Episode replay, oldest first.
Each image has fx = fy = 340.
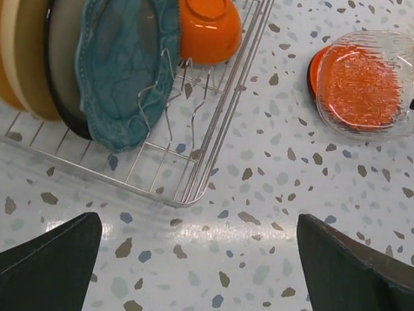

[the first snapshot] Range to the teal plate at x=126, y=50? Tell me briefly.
It's 355 mm away.
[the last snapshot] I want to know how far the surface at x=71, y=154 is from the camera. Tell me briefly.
Close to 427 mm.
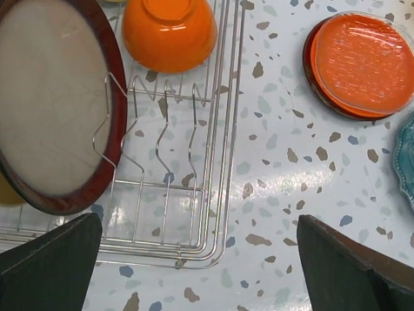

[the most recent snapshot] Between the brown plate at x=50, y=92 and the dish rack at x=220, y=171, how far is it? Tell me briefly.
Straight line: 205 mm.
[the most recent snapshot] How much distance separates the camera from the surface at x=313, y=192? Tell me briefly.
Maybe 418 mm.
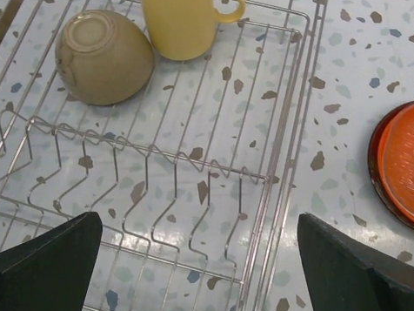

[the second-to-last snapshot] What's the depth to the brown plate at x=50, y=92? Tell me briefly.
Roughly 290 mm.
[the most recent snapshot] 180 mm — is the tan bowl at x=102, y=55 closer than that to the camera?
No.
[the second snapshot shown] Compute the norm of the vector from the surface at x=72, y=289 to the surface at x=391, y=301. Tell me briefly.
I'd say 101 mm.
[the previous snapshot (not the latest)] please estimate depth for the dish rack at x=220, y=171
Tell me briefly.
Somewhere near 413 mm.
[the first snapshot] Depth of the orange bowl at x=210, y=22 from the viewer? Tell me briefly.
I'd estimate 442 mm.
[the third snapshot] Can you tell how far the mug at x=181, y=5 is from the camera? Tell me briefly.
Somewhere near 331 mm.
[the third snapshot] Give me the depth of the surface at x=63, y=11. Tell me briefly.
Its depth is about 471 mm.
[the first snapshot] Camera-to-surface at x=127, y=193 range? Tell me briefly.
That's 421 mm.
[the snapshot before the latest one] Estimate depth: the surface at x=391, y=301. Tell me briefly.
The depth is 70 mm.
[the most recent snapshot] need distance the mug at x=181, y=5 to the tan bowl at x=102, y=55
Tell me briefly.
My estimate is 95 mm.
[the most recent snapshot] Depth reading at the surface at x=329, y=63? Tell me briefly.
The camera is 426 mm from the surface at x=329, y=63.
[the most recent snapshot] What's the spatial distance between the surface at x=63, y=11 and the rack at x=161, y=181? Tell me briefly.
280 mm or so.
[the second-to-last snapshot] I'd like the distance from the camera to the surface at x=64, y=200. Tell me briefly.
The camera is 302 mm from the surface at x=64, y=200.
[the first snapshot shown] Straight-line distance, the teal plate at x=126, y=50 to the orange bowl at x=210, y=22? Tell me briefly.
My estimate is 137 mm.
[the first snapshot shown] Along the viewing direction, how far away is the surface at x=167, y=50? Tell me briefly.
Somewhere near 431 mm.
